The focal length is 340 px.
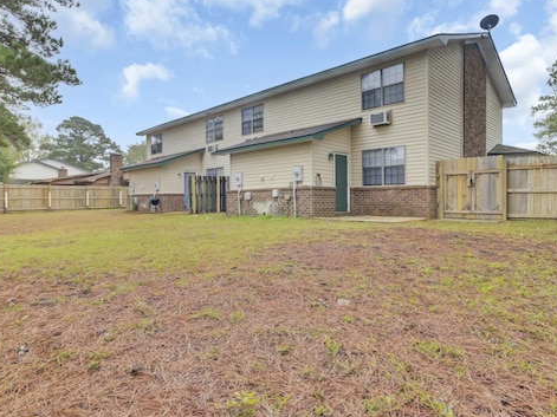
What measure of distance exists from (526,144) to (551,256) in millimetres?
29647

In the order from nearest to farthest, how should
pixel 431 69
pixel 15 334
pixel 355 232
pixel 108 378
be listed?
pixel 108 378 < pixel 15 334 < pixel 355 232 < pixel 431 69

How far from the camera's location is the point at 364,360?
2.06 m

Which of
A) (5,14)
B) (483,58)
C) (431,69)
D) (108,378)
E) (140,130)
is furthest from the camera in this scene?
(140,130)

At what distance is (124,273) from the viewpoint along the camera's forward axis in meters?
4.30

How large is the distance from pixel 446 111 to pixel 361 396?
13.2 meters

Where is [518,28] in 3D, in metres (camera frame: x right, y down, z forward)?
(9.12, -6.84, 13.46)

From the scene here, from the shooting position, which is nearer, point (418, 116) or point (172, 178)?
point (418, 116)

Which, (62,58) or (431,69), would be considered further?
(431,69)

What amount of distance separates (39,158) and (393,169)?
50.3 meters

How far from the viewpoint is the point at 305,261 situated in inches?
187

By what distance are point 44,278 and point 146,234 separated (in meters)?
4.41

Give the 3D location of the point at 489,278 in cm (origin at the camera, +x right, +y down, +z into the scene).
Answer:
(232, 77, 386)

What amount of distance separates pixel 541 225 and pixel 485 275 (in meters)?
6.65

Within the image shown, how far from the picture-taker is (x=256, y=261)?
483cm

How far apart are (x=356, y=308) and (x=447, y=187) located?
1006 centimetres

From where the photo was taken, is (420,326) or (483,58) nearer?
(420,326)

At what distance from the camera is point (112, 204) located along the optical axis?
2820 cm

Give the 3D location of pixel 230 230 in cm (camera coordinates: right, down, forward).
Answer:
(-124, 58, 872)

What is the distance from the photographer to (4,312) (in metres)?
2.94

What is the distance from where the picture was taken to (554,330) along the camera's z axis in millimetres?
2470

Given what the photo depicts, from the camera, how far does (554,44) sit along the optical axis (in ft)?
68.8

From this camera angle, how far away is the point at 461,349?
221cm
